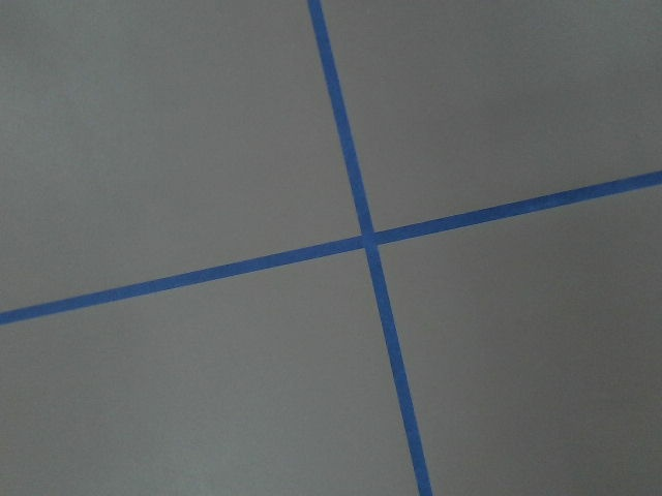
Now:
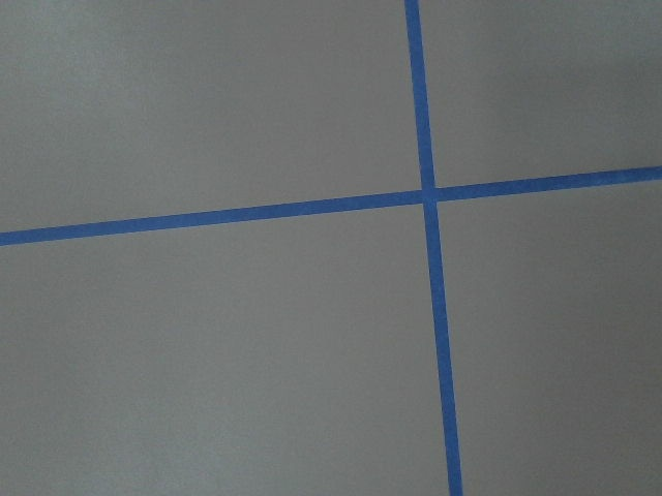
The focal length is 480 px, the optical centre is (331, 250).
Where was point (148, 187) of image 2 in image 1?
[106, 262]
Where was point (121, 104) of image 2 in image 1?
[74, 188]
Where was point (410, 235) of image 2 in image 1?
[356, 280]
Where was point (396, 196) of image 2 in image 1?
[338, 245]
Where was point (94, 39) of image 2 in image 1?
[43, 131]
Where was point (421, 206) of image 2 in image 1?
[363, 250]
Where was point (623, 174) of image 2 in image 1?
[554, 198]
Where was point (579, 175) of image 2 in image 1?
[511, 204]
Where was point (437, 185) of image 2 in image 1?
[375, 230]
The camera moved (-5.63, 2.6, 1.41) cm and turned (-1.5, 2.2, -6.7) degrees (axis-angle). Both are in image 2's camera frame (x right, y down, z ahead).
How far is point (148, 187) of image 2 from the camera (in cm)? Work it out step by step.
In image 1: (106, 262)
Lens distortion: small
With the camera's turn undone = (106, 262) rotated by (1.5, -2.2, 6.7) degrees = (84, 222)
Shift in x = 84 - 148 = -64 px
Pixels from centre = 84 - 331 = -247 px
Depth = (focal length × move right - pixels from centre × move ahead) / shift = (480 × (-5.63) - (-247) × 1.41) / (-64) = (-2702.4 - (-348.27)) / (-64) = -2354.13 / (-64) = 36.8 cm
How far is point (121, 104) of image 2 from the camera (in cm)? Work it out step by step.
In image 1: (74, 188)
Lens distortion: small
With the camera's turn undone = (74, 188) rotated by (1.5, -2.2, 6.7) degrees = (59, 142)
Shift in x = 59 - 121 = -62 px
Pixels from centre = 59 - 331 = -272 px
Depth = (focal length × move right - pixels from centre × move ahead) / shift = (480 × (-5.63) - (-272) × 1.41) / (-62) = (-2702.4 - (-383.52)) / (-62) = -2318.88 / (-62) = 37.4 cm
